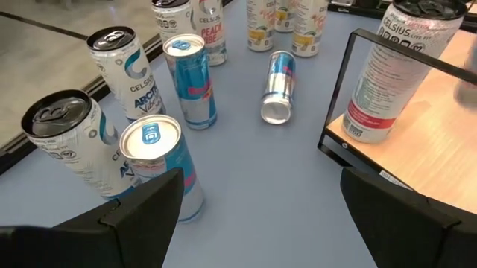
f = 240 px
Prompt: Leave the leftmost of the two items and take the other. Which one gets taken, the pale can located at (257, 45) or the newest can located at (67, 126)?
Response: the pale can

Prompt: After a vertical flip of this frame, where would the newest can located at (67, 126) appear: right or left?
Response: left

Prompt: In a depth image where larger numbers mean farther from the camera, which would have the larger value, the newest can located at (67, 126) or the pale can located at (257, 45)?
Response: the pale can

